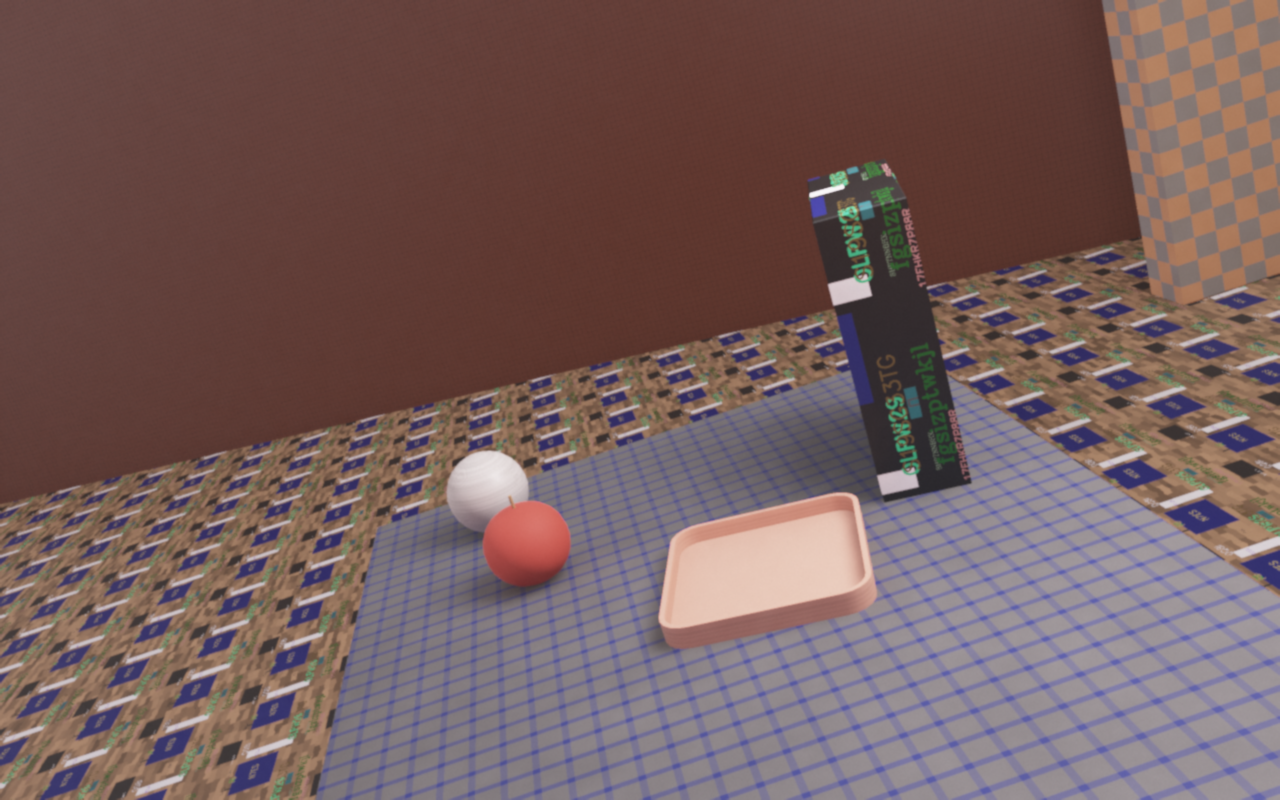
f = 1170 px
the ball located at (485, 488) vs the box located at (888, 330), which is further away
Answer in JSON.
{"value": "ball"}

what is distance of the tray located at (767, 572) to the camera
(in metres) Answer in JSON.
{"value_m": 0.753}

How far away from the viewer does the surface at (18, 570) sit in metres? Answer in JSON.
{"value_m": 3.570}

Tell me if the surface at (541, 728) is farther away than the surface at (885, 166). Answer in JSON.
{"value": false}

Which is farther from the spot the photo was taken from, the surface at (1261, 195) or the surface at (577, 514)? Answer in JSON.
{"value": "surface at (1261, 195)"}

